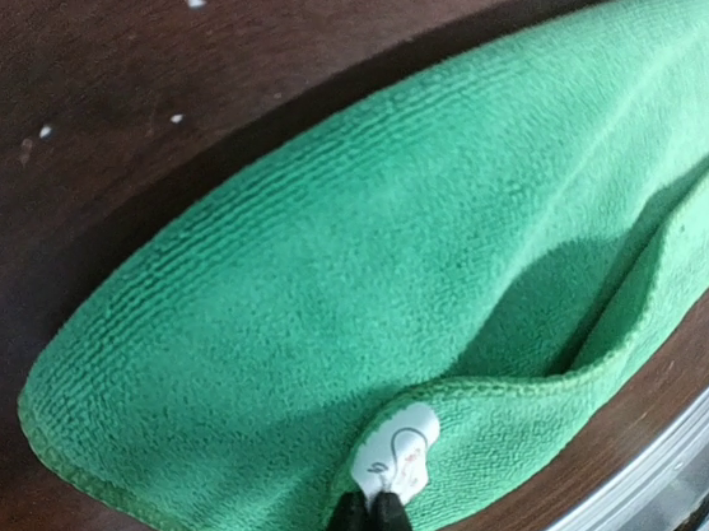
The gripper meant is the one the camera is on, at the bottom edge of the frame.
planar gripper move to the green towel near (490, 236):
right: 2.5 cm / up: 6.2 cm
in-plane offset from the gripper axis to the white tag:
right: 0.5 cm / up: 1.3 cm
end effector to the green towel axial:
2.0 cm
